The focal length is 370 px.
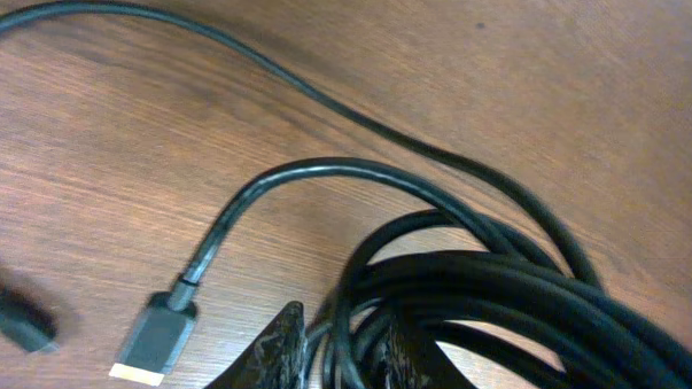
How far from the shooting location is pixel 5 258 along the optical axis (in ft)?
0.615

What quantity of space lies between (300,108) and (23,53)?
0.135m

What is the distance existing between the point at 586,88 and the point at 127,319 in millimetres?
403

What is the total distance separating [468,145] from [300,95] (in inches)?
5.51

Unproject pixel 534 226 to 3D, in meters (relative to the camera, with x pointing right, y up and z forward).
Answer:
(0.174, -0.030, 0.339)

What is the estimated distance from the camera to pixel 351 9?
0.232 metres

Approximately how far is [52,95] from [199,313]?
0.141 meters

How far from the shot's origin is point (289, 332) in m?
0.075

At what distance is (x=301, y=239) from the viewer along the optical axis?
0.249 m

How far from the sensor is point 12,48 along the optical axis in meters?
0.173

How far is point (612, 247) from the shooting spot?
398 millimetres

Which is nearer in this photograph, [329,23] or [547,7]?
[329,23]

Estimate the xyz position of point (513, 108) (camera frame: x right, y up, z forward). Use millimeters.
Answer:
(138, 71, 301)

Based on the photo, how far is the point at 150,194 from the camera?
208 millimetres

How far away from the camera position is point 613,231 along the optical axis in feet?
1.291

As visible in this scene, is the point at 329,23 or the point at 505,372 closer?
the point at 329,23

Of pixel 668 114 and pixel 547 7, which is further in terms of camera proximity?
pixel 668 114

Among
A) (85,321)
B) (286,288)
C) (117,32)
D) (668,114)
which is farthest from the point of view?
(668,114)

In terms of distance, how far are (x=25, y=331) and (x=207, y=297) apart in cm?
8.7

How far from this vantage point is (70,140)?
188 mm

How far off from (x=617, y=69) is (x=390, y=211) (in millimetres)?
272

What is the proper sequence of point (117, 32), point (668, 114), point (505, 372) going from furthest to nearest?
point (668, 114), point (505, 372), point (117, 32)

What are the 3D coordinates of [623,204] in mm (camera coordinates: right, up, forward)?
(300, -11, 392)
